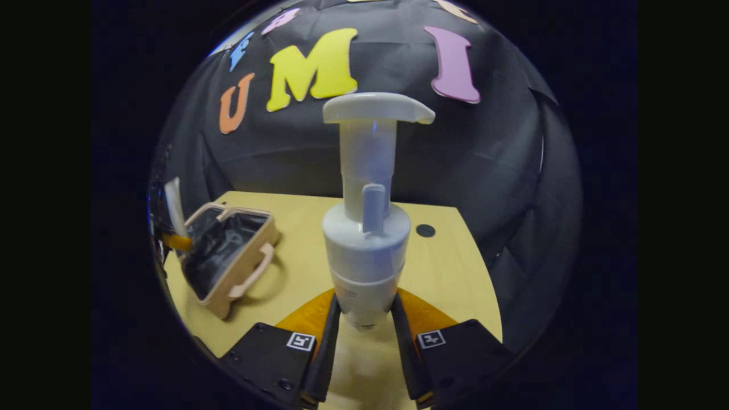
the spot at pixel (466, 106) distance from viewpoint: 41.8 centimetres
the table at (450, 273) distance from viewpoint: 35.2 centimetres
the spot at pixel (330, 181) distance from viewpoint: 69.8 centimetres
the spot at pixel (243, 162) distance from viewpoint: 70.7 centimetres
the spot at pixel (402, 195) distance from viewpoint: 67.3 centimetres
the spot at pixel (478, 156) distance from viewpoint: 52.3 centimetres
